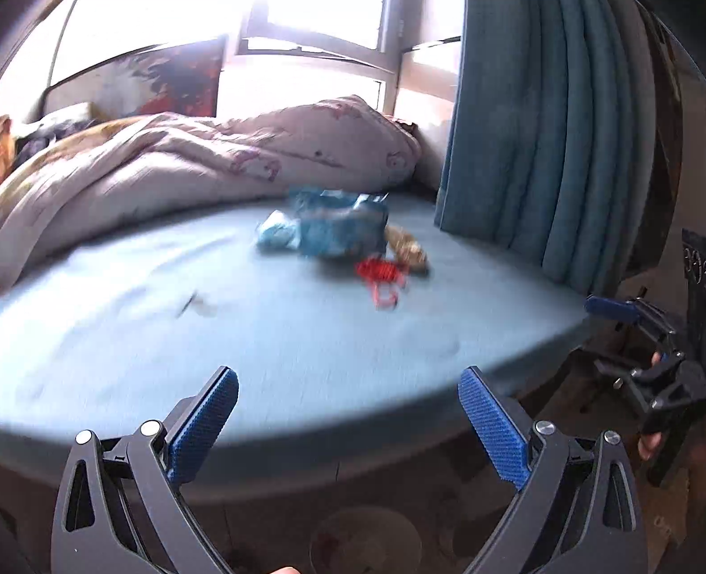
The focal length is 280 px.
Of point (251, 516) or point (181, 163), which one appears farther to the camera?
point (251, 516)

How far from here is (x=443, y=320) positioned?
0.831 ft

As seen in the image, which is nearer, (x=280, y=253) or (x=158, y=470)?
(x=158, y=470)

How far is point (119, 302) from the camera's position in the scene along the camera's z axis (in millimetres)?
213

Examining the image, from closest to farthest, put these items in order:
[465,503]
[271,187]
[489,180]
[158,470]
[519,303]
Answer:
[158,470]
[519,303]
[489,180]
[271,187]
[465,503]

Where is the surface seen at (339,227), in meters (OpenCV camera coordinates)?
(-0.015, -0.068, 0.310)

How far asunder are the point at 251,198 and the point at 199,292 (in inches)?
14.76

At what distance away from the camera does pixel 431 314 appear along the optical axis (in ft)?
0.851

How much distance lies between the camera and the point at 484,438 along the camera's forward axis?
0.080 metres

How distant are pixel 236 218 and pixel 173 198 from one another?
155 millimetres

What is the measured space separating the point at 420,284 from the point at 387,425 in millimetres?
180

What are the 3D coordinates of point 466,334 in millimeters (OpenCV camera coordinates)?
(105, 43, 237)

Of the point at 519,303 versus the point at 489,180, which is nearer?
the point at 519,303

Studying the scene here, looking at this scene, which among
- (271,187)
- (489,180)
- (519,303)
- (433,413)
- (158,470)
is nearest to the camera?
(158,470)

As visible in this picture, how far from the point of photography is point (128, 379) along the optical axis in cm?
14.3

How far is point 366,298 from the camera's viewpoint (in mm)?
272

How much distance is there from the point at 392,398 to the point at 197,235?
1.210 feet

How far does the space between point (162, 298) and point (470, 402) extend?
0.276m

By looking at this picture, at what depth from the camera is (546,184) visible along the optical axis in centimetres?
37.1

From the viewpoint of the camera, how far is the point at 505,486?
0.703 m

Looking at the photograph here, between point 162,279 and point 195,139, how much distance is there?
0.394 metres

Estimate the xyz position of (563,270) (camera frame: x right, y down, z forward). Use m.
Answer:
(0.351, -0.030, 0.363)

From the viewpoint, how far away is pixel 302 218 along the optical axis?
307mm
